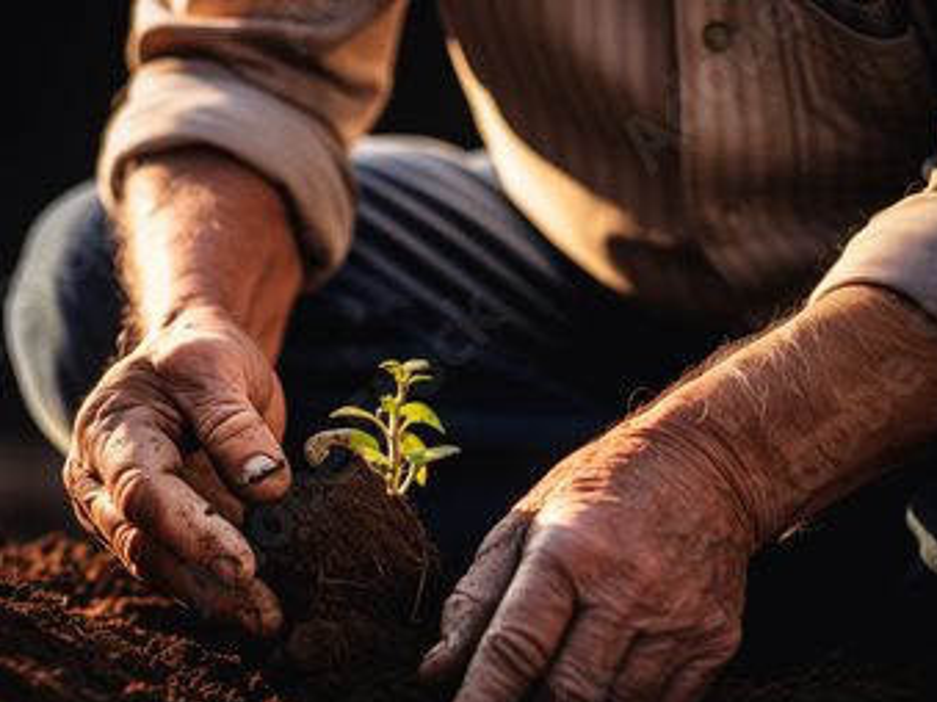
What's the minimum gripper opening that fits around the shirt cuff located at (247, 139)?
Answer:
about 13.2 cm
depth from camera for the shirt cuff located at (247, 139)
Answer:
about 71.7 cm
